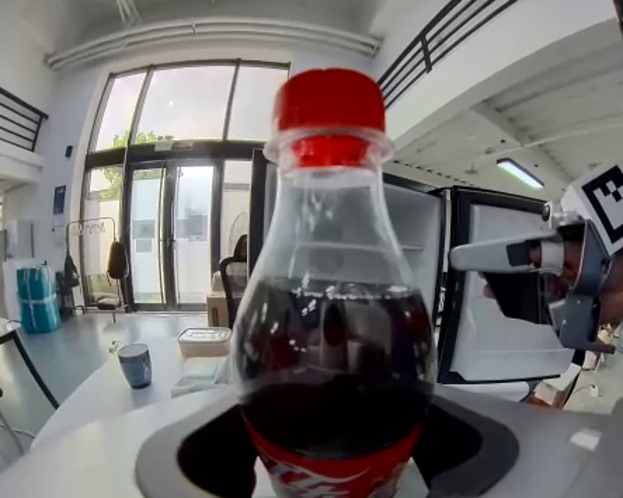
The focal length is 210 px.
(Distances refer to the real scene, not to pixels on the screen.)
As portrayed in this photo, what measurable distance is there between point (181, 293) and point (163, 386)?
325.2 cm

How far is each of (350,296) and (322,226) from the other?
2.6 centimetres

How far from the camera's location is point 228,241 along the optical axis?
3226 mm

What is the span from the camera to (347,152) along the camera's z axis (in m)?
0.07

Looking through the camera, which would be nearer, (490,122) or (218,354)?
(218,354)

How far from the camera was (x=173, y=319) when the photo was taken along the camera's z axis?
268.8 cm

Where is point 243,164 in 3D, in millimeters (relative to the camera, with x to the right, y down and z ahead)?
(-1080, -1349, 3274)

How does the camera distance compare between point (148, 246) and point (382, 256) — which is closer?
point (382, 256)

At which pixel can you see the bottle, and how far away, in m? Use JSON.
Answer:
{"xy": [334, 342], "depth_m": 0.057}

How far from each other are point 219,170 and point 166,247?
4.784ft

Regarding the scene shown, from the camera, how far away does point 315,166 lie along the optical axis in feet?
0.23

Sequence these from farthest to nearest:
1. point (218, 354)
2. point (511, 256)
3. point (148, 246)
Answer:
point (148, 246)
point (218, 354)
point (511, 256)

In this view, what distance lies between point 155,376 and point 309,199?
62.7 cm

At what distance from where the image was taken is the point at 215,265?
3169 mm

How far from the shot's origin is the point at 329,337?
5.7 centimetres

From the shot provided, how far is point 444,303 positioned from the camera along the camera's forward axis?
0.40 metres

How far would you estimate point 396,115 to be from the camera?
89.78 inches

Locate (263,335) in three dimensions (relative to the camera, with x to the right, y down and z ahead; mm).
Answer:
(-16, 28, 65)
